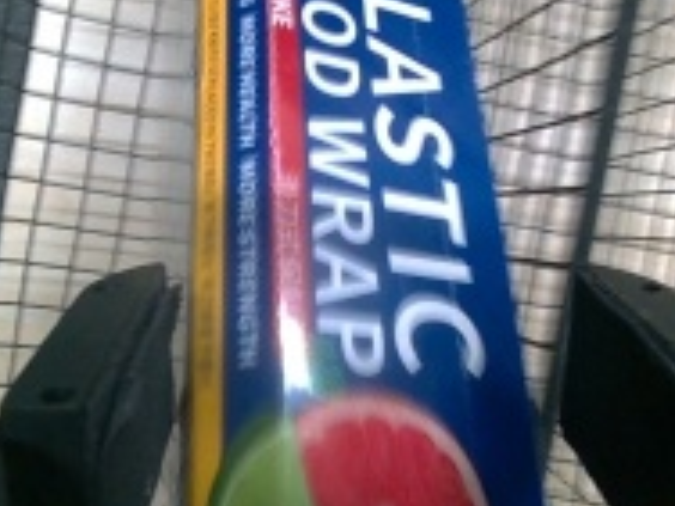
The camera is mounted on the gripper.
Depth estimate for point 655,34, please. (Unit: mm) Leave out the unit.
308

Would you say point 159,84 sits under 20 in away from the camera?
Yes

